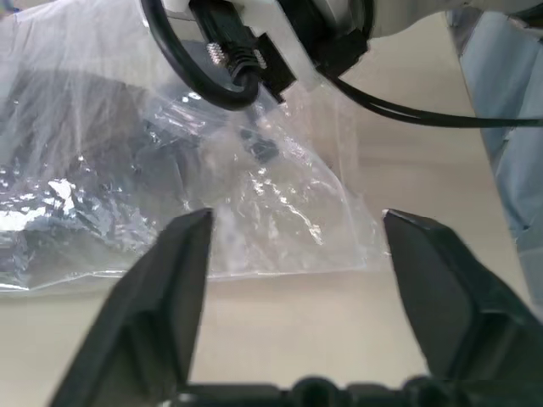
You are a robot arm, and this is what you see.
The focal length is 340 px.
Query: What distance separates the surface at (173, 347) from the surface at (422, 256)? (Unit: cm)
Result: 6 cm.
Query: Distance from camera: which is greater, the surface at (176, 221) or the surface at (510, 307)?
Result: The surface at (176, 221).
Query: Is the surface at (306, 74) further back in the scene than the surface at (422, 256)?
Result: Yes.
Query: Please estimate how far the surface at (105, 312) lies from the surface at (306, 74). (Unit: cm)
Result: 12 cm.
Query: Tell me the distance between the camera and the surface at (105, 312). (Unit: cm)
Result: 7 cm.
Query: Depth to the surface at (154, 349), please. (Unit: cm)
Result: 7 cm.
